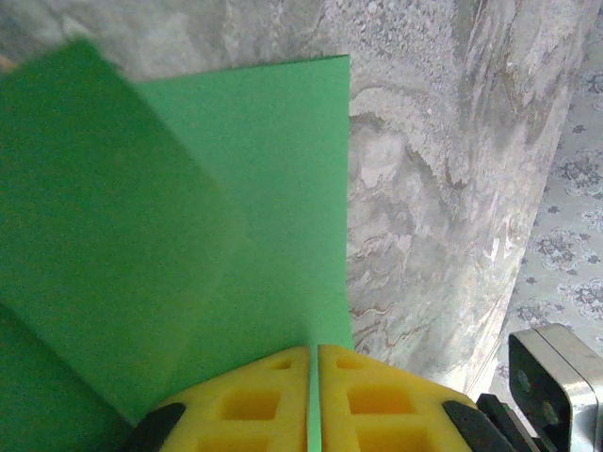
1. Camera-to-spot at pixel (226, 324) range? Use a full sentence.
In this image, the depth of the spot at pixel (226, 324) is roughly 0.070 m.
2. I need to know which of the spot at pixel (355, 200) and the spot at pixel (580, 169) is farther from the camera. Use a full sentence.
Between the spot at pixel (355, 200) and the spot at pixel (580, 169), the greater distance from the camera belongs to the spot at pixel (580, 169).
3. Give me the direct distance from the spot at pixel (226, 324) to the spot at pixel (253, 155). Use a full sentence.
The direct distance between the spot at pixel (226, 324) and the spot at pixel (253, 155) works out to 0.032 m.
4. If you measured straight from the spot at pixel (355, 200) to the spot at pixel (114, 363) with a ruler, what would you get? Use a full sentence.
Measured in 3D, the distance from the spot at pixel (355, 200) to the spot at pixel (114, 363) is 0.068 m.
